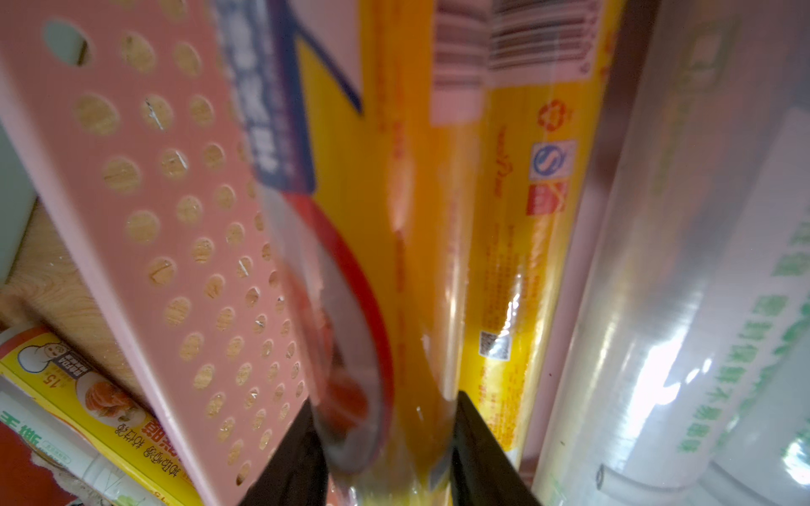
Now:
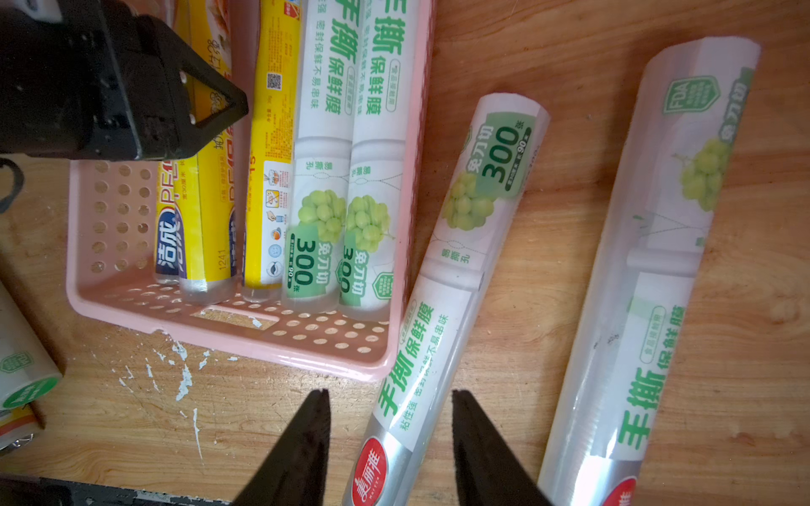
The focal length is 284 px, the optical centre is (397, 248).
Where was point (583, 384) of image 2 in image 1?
out of view
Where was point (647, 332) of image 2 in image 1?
out of view
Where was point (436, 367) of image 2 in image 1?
out of view
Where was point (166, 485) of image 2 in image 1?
out of view
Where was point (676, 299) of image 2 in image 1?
out of view
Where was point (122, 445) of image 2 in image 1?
out of view
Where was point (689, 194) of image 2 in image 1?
out of view
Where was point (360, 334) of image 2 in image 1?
out of view
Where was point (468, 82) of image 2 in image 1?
out of view
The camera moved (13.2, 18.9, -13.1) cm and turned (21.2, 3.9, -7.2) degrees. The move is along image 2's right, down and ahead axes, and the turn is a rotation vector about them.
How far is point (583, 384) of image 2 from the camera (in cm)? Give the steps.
Match in image 1: out of view, so can't triangulate
Estimated depth ≈ 18.0 cm
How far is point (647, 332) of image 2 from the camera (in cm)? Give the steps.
Match in image 1: out of view, so can't triangulate
Estimated depth ≈ 16.1 cm
